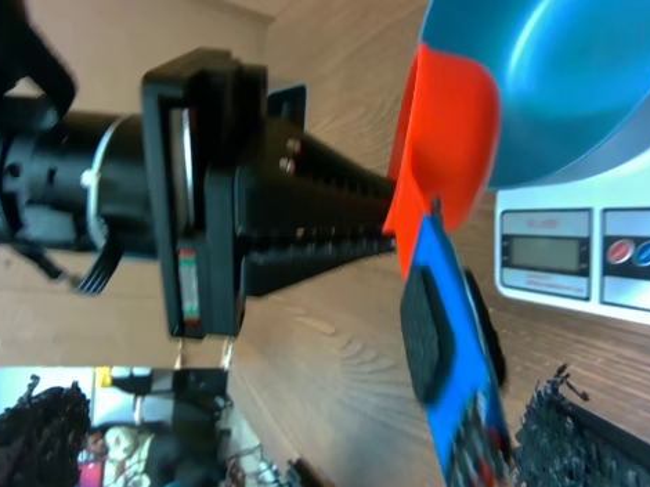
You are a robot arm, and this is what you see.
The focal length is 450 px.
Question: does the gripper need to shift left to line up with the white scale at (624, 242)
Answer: no

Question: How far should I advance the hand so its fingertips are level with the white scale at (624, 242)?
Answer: 15.6 centimeters

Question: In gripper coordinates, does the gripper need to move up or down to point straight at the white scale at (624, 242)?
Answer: down

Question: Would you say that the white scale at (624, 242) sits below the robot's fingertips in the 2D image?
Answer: no

